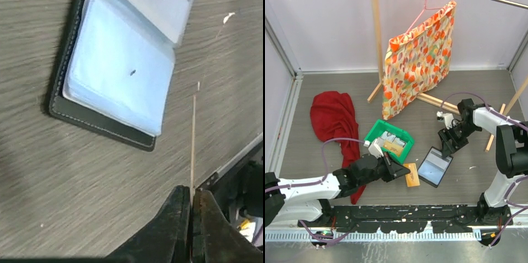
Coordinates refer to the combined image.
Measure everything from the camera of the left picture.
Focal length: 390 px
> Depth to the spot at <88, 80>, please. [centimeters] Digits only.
23.3
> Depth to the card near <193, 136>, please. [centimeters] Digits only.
35.6
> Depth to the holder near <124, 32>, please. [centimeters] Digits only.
25.3
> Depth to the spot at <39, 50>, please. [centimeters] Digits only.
21.8
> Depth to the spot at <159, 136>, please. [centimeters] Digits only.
31.3
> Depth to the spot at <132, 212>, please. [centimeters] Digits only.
29.5
